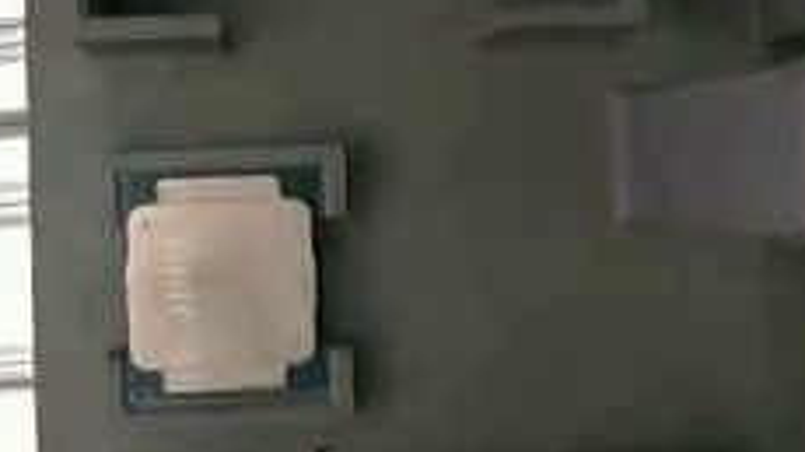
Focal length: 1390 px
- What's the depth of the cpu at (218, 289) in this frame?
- about 0.318 metres
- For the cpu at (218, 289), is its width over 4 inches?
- no
